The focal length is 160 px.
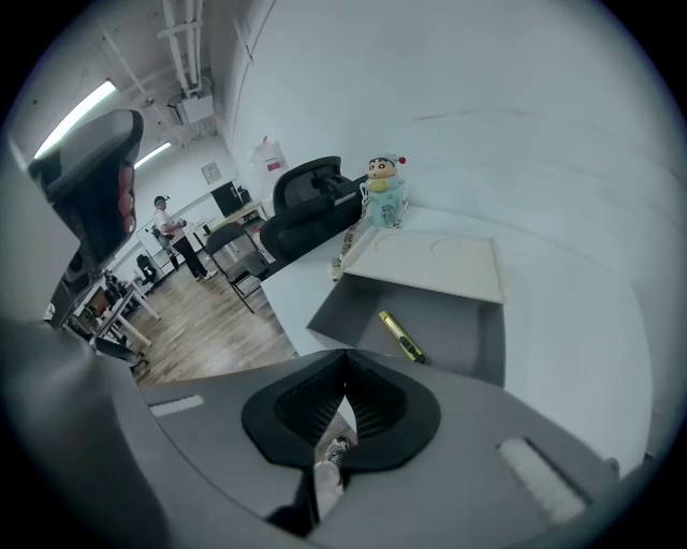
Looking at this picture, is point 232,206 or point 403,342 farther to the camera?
point 232,206

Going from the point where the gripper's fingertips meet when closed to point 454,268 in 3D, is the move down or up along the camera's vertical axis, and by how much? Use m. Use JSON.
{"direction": "up", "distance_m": 0.053}

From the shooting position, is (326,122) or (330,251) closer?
(330,251)

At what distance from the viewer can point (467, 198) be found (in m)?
0.415

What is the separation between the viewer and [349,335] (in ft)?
0.807

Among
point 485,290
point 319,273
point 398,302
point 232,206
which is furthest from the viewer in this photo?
point 232,206

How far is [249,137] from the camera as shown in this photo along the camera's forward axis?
1.683 metres

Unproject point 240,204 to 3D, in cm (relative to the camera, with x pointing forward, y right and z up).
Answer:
(240.0, -179.2, 111.5)

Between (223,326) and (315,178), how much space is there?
187.8cm

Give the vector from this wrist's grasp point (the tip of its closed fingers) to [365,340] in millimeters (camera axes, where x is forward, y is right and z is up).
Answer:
(127, 38, -57)

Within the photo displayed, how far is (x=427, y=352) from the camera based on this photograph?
193mm

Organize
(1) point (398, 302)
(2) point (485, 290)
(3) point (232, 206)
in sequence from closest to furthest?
(2) point (485, 290) → (1) point (398, 302) → (3) point (232, 206)

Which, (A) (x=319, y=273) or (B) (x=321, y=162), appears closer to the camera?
(A) (x=319, y=273)

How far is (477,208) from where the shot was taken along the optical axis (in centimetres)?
40.6

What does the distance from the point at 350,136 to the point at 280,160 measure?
3.100 feet

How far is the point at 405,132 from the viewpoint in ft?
1.445

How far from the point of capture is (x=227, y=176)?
148.04 inches

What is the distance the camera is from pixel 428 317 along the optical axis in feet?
0.755

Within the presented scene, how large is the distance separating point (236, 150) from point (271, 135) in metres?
2.652

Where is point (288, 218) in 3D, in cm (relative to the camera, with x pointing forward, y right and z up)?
(41.3, -15.3, 13.7)

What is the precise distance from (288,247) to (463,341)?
0.491 meters

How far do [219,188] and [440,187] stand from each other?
305.9cm

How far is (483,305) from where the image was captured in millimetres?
210

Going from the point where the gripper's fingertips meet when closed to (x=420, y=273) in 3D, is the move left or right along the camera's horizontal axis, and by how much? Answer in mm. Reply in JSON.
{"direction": "right", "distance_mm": 117}

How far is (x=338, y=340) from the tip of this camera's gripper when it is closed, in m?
0.149

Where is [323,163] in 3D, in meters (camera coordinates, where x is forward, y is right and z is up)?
(0.479, -0.071, 0.350)

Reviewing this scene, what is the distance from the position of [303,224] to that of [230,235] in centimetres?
146.6
